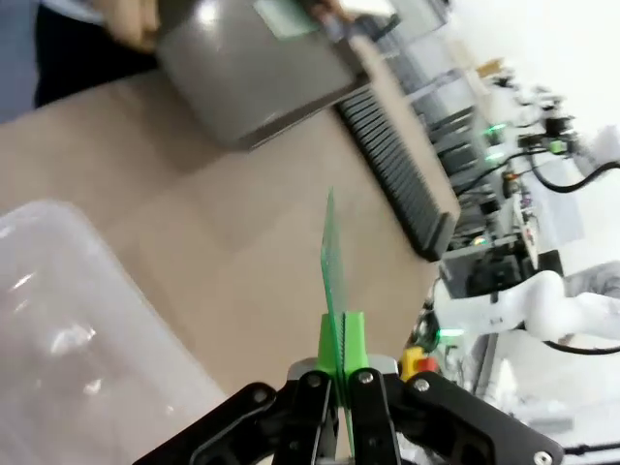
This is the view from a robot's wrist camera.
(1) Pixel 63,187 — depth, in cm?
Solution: approximately 28.2cm
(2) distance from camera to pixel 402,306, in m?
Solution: approximately 0.653m
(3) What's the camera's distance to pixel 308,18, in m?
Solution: approximately 0.534m
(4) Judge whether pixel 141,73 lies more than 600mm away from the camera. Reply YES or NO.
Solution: NO
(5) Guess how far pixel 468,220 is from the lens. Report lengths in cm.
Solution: approximately 262.9cm
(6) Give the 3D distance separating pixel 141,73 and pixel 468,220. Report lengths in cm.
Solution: approximately 270.0cm
